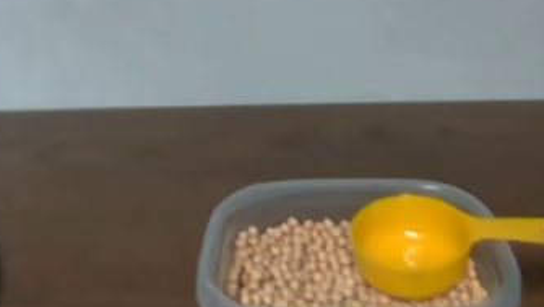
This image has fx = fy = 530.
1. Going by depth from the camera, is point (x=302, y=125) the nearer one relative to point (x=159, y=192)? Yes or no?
no
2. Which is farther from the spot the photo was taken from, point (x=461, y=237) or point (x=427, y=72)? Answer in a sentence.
I think point (x=427, y=72).
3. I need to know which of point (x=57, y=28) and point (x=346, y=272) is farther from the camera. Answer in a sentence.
Point (x=57, y=28) is the more distant one.
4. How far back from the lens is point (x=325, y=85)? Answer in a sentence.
Its depth is about 23.6 inches.
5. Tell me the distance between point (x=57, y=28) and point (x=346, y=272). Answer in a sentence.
My estimate is 17.4 inches.
